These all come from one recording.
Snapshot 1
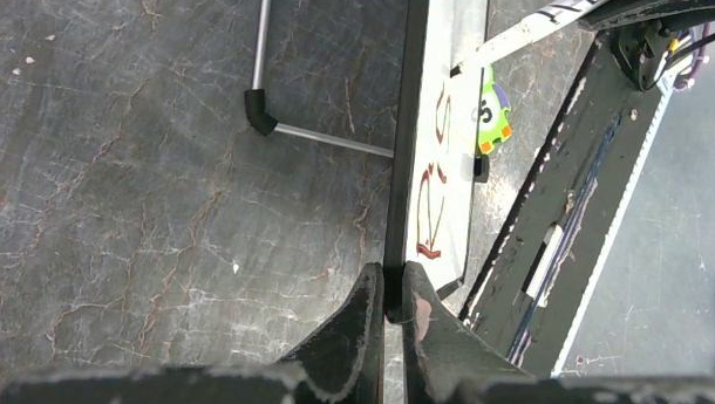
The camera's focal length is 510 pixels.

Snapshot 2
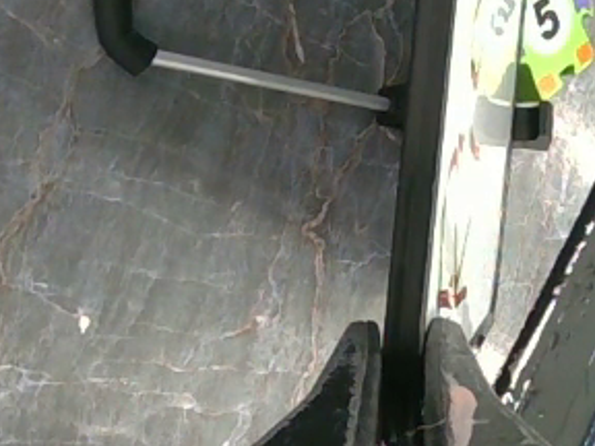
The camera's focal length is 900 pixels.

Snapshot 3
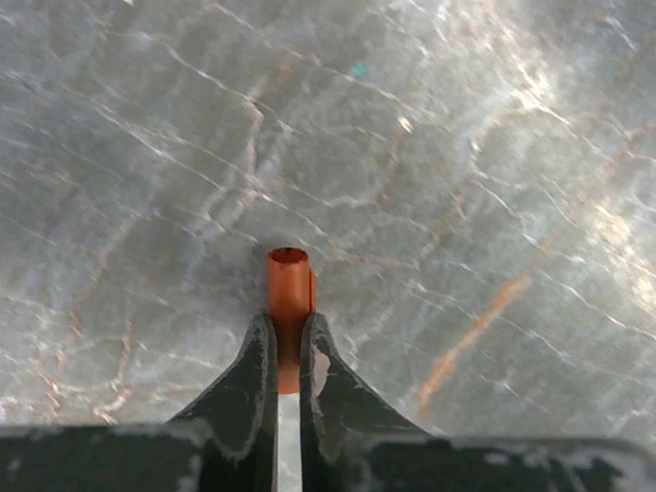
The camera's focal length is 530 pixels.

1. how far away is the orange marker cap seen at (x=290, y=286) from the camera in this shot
around 0.134 meters
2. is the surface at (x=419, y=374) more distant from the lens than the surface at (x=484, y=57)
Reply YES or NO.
YES
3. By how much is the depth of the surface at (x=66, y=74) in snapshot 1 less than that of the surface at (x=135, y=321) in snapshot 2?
0.038 meters
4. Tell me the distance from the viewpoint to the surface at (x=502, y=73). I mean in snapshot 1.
around 0.391 meters
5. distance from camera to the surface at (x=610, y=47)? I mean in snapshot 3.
around 0.136 meters
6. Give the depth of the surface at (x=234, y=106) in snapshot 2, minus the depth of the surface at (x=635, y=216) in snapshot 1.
-0.203 meters
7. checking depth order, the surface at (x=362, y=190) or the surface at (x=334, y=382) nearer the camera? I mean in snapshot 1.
the surface at (x=334, y=382)
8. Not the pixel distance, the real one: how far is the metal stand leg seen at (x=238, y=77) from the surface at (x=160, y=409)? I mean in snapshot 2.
around 0.107 meters
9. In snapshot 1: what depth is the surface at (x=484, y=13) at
around 0.313 meters
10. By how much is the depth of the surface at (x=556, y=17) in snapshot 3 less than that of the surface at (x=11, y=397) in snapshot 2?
0.130 meters
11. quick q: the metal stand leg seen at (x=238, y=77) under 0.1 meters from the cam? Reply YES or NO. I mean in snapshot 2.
NO
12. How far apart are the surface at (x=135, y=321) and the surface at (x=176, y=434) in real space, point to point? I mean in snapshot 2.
around 0.040 meters
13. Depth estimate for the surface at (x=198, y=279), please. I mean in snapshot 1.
around 0.269 meters
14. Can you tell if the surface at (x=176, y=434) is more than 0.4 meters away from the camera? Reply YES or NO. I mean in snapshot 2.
NO
